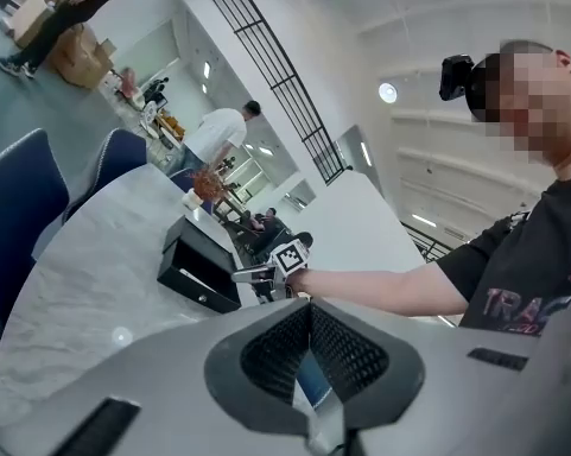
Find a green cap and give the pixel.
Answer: I can't answer that: there isn't a green cap in the photo.
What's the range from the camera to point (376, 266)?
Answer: Maybe 2.7 meters.
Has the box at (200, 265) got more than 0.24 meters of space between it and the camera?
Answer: Yes.
